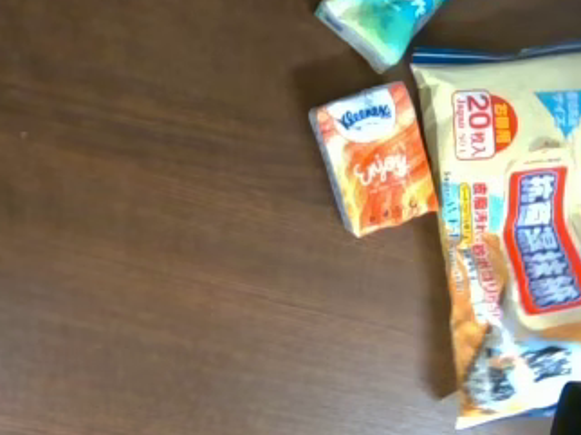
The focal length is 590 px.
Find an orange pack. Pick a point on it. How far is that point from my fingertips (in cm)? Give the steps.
Where the fingertips would meet: pixel (265, 419), depth ~ 9.5 cm
Orange pack: pixel (367, 130), depth ~ 31.1 cm
Forward = object depth - fingertip depth = 31.1 - 9.5 = 21.6 cm
Right of the fingertips ~ 5.1 cm
Down from the fingertips ~ -7.7 cm
Total distance = sqrt(forward**2 + right**2 + down**2) = sqrt(21.6**2 + 5.1**2 + (-7.7)**2) = 23.5 cm
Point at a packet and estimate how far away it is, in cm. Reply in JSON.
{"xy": [531, 112], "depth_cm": 31.9}
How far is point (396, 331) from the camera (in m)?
0.357
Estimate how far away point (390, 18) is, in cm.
30.9
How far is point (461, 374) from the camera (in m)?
0.342
